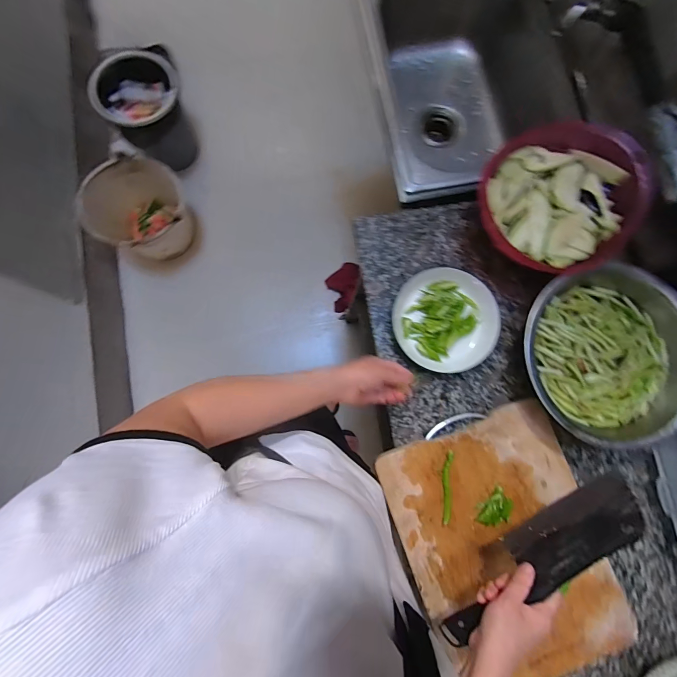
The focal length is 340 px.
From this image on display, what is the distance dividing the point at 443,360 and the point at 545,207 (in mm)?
291

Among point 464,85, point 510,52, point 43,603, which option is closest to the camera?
point 43,603

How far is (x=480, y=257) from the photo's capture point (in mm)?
613

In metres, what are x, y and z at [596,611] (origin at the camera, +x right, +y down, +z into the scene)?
(0.393, 0.416, 0.525)

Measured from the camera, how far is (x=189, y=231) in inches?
47.74

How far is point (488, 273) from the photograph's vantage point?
60.8 centimetres

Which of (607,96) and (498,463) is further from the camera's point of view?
(607,96)

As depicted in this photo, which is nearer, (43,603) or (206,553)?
(43,603)

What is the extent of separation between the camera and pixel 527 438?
553 millimetres

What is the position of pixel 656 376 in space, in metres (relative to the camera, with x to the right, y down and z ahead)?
(0.507, 0.061, 0.550)

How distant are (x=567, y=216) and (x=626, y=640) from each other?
65.8 centimetres

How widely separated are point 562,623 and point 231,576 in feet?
2.07

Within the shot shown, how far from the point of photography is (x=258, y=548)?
176 mm

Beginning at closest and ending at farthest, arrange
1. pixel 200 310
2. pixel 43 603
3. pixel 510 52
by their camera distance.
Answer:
pixel 43 603, pixel 510 52, pixel 200 310

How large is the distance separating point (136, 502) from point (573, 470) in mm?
657

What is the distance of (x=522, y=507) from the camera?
0.53 metres

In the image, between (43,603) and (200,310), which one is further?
(200,310)

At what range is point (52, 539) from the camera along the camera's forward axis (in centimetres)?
13.0

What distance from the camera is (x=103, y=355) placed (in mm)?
1108

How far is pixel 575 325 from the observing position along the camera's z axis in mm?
552

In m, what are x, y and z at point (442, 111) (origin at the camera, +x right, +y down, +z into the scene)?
(0.251, -0.549, 0.833)

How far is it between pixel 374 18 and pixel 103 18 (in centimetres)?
123.0

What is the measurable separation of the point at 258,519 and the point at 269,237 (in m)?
1.35
